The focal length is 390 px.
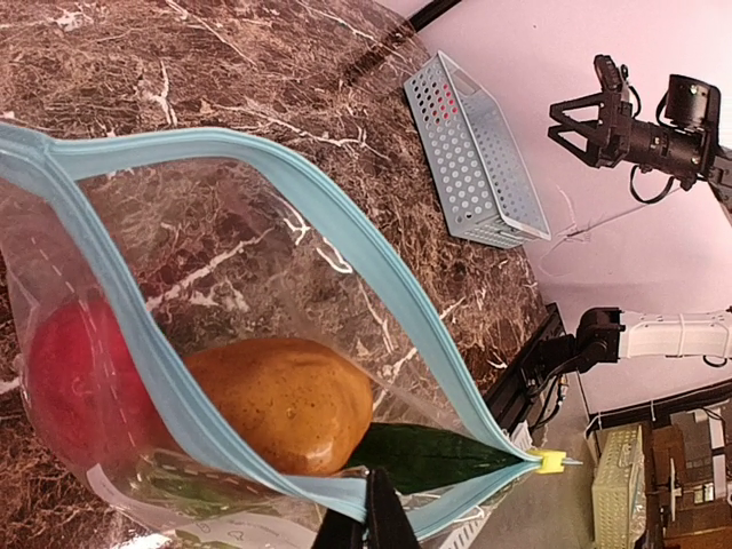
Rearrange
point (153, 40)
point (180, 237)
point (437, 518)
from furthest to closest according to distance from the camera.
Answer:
point (153, 40), point (180, 237), point (437, 518)

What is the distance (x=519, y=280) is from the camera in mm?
644

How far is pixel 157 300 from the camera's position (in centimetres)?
22.1

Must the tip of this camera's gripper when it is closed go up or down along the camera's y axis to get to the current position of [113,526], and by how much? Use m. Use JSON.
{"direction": "down", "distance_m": 0.082}

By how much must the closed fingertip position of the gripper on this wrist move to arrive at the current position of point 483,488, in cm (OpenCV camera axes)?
(4.0, 1.7, 2.0)

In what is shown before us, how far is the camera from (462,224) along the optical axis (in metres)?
0.487

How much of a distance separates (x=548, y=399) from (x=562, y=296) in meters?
0.271

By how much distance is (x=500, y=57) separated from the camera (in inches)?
28.39

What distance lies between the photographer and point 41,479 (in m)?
0.137

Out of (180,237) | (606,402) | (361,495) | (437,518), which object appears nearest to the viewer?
(361,495)

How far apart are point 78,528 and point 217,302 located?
169 millimetres

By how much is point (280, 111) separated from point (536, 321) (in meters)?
0.552

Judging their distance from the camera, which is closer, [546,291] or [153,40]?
[153,40]

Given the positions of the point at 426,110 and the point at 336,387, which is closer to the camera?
the point at 336,387

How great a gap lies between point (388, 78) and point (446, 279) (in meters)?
0.324

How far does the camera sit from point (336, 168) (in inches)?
15.16

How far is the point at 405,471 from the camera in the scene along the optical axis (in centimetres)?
14.0

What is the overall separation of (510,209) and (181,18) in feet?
1.859

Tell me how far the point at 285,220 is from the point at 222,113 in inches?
4.29

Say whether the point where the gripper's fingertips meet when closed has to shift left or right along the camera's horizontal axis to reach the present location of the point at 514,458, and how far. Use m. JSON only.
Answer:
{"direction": "right", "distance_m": 0.053}

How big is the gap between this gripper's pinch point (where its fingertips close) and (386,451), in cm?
5.9

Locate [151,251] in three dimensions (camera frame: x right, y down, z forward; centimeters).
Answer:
(-13.1, -1.6, 22.8)

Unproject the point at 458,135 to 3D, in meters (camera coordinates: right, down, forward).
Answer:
(0.136, -0.187, 0.488)

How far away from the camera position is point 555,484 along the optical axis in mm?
524

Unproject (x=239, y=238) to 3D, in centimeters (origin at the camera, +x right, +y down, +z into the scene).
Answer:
(-8.6, -2.8, 28.0)

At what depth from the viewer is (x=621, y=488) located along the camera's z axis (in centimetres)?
54.4

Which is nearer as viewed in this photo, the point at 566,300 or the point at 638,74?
the point at 638,74
